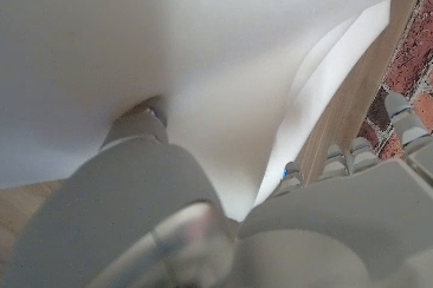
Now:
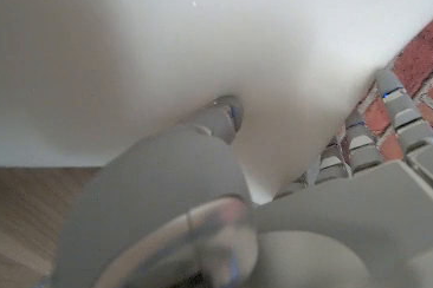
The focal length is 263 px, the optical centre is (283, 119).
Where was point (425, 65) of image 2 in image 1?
out of view
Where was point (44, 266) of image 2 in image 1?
hidden
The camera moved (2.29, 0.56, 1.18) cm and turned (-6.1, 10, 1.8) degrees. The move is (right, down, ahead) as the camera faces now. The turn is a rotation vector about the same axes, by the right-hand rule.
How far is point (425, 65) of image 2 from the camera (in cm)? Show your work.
Same point in image 1: out of view, so can't triangulate
Depth ≈ 44.0 cm
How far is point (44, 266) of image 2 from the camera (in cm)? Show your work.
Same point in image 1: hidden, so can't triangulate
Depth ≈ 27.2 cm
